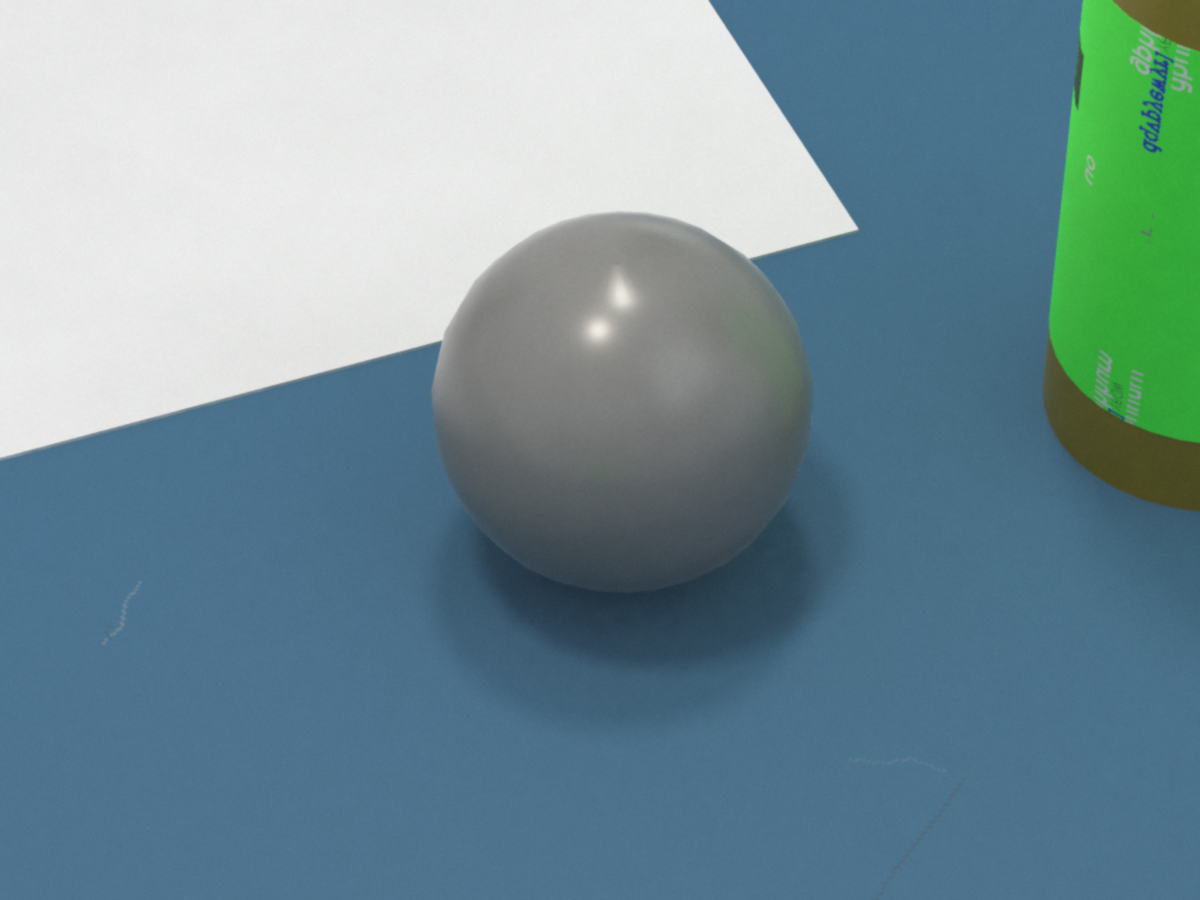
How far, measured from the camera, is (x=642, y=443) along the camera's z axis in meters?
0.38

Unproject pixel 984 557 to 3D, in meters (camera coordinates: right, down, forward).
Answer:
(0.059, 0.017, 0.418)

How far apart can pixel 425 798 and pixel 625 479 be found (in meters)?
0.06

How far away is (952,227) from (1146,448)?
2.80 inches

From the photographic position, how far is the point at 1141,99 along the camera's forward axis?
0.38 meters

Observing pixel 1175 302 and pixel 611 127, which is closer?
pixel 1175 302

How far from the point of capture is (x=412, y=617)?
414 millimetres

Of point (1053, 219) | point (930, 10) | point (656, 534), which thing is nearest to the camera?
point (656, 534)

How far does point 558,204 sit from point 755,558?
9.1 cm

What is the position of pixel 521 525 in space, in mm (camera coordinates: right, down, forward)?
(-11, 11, 388)

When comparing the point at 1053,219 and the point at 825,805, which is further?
the point at 1053,219

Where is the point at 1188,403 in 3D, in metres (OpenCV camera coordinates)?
(0.088, -0.007, 0.408)

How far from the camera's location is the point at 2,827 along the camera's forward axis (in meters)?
0.39

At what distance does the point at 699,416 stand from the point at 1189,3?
8.6cm

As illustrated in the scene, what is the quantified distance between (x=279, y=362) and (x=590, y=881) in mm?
119

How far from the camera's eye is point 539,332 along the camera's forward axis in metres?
0.38

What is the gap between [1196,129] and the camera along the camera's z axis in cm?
37.3

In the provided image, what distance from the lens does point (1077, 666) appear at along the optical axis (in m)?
0.40

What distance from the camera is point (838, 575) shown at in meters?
0.42

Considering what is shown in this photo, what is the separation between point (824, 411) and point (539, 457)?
0.253 ft

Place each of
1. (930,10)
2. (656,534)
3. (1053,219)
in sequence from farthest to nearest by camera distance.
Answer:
(930,10) → (1053,219) → (656,534)

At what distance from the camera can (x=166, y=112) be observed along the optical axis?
503 mm
